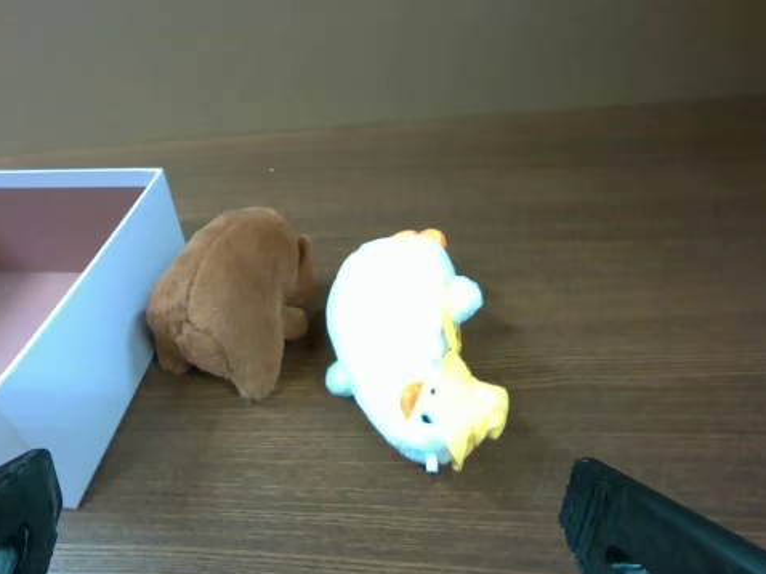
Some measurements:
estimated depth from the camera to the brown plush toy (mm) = 273
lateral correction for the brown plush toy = left
